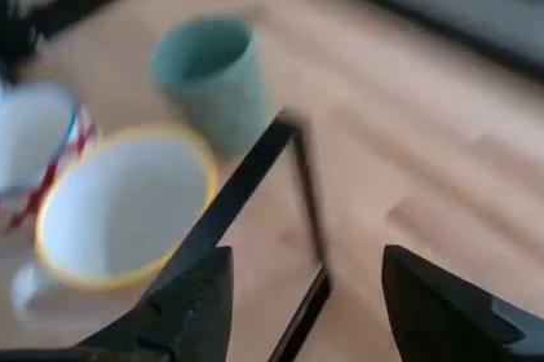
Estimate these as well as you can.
[request] Would the yellow-rimmed mug at (128, 198) have to move leftward in the picture to reach its centre? Answer in JSON.
[reply] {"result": "no"}
[request] Cutting a taut straight cable from the camera to each object, which object, the teal mug at (203, 61) or the yellow-rimmed mug at (128, 198), gets the longer cable? Answer in JSON.
[reply] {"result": "the teal mug"}
